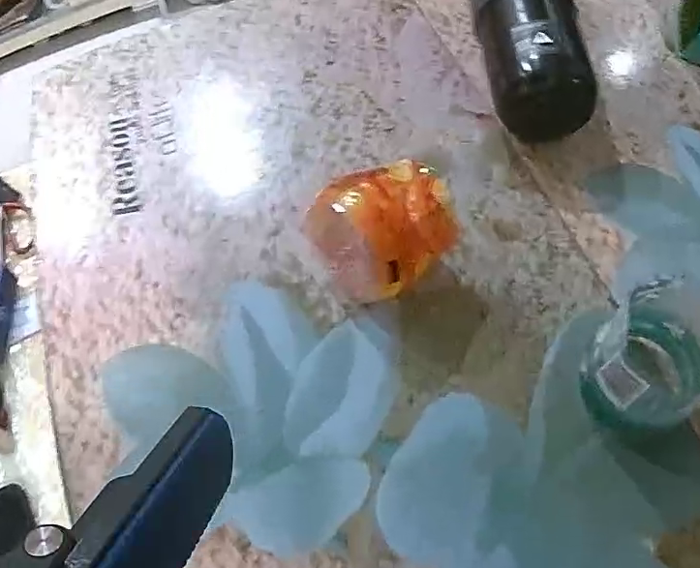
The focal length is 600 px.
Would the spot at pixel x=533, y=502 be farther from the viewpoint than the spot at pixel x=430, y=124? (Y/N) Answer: N.
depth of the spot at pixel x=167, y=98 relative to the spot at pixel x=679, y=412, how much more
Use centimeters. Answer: 16.3
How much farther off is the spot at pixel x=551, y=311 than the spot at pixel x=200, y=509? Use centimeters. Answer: 22.1
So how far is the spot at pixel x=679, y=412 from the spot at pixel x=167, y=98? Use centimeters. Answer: 39.5
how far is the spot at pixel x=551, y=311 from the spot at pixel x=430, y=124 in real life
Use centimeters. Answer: 15.3
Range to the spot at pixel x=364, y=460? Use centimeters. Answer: 29.5
